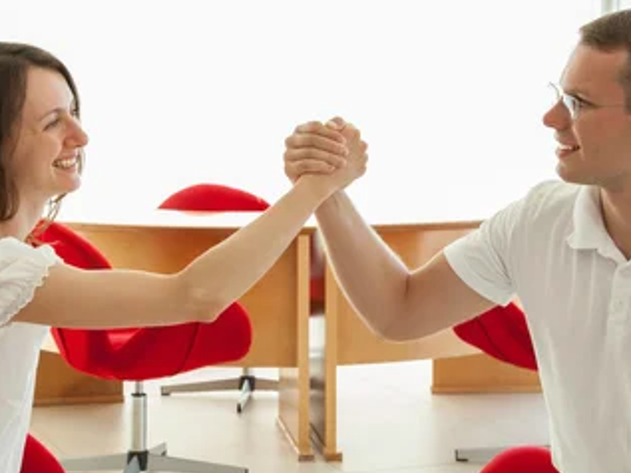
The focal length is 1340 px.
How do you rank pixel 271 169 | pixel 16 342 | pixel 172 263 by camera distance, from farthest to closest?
pixel 271 169
pixel 172 263
pixel 16 342

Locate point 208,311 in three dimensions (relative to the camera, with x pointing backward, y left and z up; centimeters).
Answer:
(-229, 18, -13)

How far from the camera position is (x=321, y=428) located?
520 centimetres

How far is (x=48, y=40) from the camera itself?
6.52 metres

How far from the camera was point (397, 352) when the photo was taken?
524 centimetres

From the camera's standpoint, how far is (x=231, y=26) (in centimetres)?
699

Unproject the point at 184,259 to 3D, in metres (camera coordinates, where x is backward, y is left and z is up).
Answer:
(-4.96, 0.49, -0.08)

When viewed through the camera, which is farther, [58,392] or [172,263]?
[58,392]

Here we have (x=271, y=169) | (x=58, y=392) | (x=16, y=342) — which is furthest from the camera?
(x=271, y=169)

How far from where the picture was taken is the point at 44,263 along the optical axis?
7.23 ft

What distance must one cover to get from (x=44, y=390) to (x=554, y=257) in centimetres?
391

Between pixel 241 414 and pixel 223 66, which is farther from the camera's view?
pixel 223 66

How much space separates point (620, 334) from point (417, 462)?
9.42 ft

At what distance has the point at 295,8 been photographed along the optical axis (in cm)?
709

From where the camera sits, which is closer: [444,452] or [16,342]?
[16,342]

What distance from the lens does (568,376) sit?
235cm

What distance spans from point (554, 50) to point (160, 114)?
2.26 meters

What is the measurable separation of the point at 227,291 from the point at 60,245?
2021 millimetres

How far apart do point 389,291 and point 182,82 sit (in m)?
4.39

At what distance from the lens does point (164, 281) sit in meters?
2.27

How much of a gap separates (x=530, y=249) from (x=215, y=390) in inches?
152

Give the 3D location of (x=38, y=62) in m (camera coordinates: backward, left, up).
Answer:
(-2.43, 0.50, 0.32)

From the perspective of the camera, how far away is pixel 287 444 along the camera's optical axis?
5.26m
